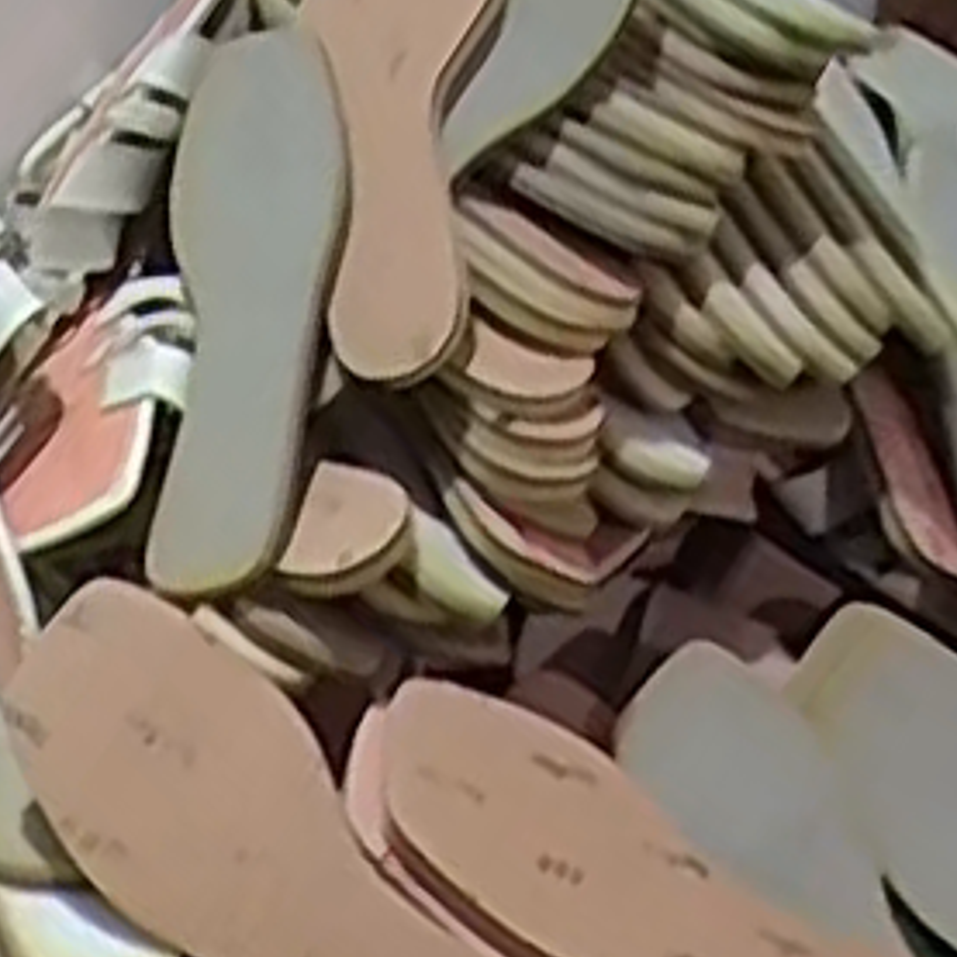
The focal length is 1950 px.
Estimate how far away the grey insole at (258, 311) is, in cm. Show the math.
Endpoints: (268, 30), (233, 590)
True span ~ 20.9 cm
Apparent span = sqrt((268 - 233)**2 + (590 - 30)**2) = 561 px
Depth = focal length * true span / apparent span = 1950 * 20.9 / 561 = 72.6 cm
